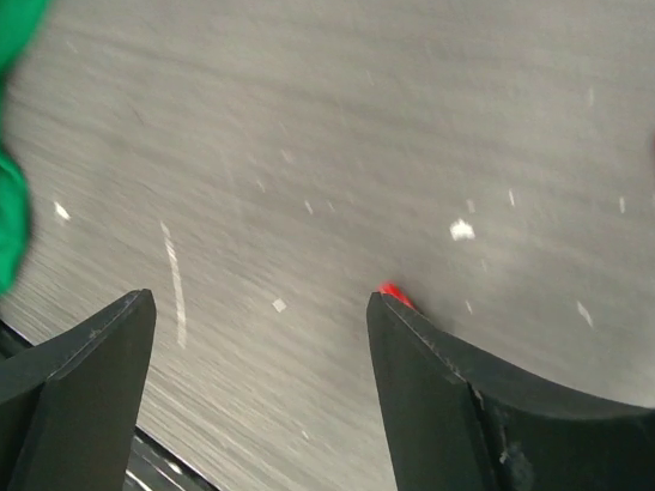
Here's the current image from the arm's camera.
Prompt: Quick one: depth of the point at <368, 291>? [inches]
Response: 10.9 inches

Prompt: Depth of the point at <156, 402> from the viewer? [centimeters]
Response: 31.8 centimeters

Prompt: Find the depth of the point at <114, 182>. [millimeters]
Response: 345 millimeters

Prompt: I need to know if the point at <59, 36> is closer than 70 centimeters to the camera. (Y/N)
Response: Y

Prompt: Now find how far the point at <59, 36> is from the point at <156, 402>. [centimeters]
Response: 28.6 centimeters

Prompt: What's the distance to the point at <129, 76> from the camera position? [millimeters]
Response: 348 millimeters

